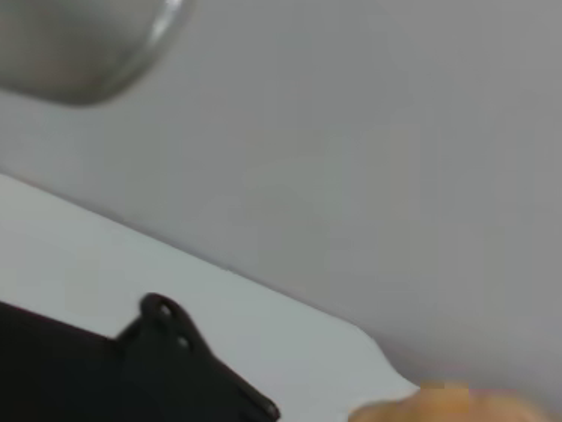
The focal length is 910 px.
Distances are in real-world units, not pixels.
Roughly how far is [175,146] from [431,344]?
201 mm

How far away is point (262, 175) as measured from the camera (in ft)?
1.79

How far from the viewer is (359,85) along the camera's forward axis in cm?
46.9

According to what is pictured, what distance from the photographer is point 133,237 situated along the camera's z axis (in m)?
0.64

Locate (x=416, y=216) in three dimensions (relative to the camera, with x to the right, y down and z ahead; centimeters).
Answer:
(7.3, 0.3, 48.7)

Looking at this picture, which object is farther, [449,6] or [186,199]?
[186,199]

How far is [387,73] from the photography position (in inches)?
17.90

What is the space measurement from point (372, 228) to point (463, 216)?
0.200ft

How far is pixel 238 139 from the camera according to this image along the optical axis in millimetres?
543

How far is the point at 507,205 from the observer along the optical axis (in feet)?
1.47

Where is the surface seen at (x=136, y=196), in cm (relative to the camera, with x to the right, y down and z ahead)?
(-9.8, -1.0, 62.8)

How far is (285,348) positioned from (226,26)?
190mm

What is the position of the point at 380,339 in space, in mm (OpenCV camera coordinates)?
(60, 78, 551)

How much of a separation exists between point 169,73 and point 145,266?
0.14m

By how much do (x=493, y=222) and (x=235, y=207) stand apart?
0.18m

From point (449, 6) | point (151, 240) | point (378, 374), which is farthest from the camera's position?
point (151, 240)

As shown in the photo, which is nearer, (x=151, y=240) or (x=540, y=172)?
(x=540, y=172)

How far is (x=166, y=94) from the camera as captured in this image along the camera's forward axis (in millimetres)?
562

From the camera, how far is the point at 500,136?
16.98 inches

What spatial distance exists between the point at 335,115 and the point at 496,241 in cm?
10.9

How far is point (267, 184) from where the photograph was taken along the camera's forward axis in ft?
1.79

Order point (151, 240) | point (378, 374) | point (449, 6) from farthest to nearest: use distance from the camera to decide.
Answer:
point (151, 240) > point (378, 374) > point (449, 6)

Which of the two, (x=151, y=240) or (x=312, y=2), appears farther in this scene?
(x=151, y=240)
